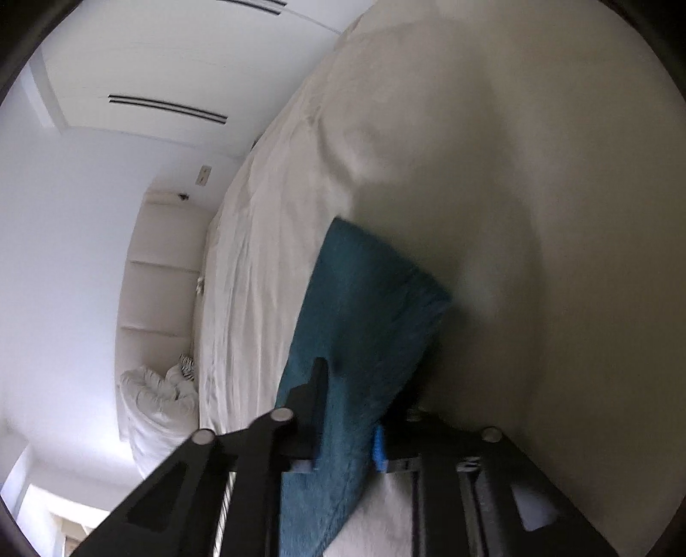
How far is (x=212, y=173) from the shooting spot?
182.6 centimetres

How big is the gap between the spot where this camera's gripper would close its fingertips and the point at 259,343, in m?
0.179

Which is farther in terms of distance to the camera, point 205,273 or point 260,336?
point 205,273

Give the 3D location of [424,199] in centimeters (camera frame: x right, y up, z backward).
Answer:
(3.7, 4.5, -11.1)

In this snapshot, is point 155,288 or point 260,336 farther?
point 155,288

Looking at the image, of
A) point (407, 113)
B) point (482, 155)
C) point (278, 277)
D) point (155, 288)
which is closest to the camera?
point (482, 155)

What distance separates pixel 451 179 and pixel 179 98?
77.98 inches

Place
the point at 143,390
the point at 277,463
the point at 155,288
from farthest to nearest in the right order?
the point at 155,288 > the point at 143,390 > the point at 277,463

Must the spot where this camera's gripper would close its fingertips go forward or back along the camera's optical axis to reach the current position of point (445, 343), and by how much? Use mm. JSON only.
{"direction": "back", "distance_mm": 38}

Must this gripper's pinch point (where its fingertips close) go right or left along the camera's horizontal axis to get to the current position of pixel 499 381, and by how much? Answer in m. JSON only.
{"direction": "right", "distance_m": 0.049}

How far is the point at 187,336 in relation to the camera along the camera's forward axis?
1.603 metres

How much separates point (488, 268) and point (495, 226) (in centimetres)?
1.5

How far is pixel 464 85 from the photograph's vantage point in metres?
0.092

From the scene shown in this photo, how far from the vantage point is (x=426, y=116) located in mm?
114

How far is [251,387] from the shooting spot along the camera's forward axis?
284 millimetres

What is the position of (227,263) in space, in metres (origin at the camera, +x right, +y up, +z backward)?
(-0.286, 0.080, -0.598)

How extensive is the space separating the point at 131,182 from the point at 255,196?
1.964 metres

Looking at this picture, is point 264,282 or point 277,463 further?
point 264,282

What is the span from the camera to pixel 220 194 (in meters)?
1.871

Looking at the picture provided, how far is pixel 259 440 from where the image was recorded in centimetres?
6.2

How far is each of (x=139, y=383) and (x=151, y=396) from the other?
0.206 meters

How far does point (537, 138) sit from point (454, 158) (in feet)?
0.135

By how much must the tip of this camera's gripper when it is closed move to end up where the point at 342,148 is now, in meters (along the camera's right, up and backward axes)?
(-0.002, 0.158, -0.062)

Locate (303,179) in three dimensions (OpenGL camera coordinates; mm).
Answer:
(-41, 120, -249)

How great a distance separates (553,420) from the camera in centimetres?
5.1

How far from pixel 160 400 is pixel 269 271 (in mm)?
1210

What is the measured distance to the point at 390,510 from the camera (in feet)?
0.294
